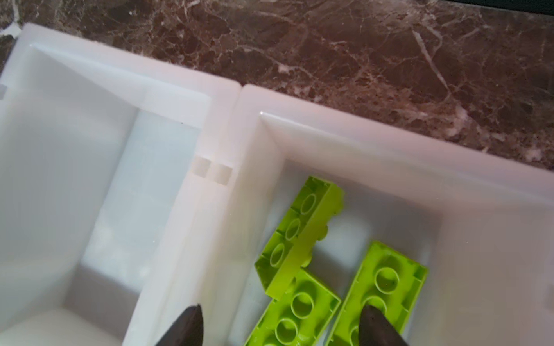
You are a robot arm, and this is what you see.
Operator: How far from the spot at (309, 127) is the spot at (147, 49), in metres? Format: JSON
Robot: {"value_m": 0.178}
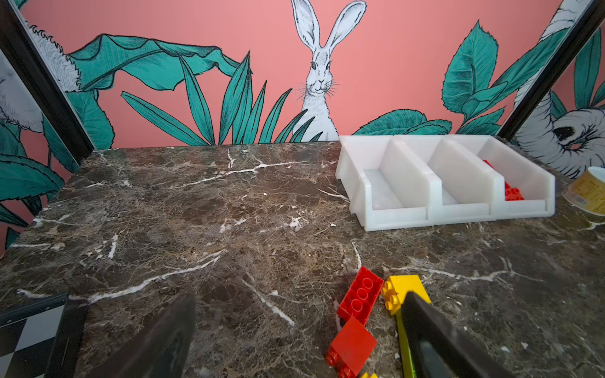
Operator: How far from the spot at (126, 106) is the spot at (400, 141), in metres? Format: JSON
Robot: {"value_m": 0.572}
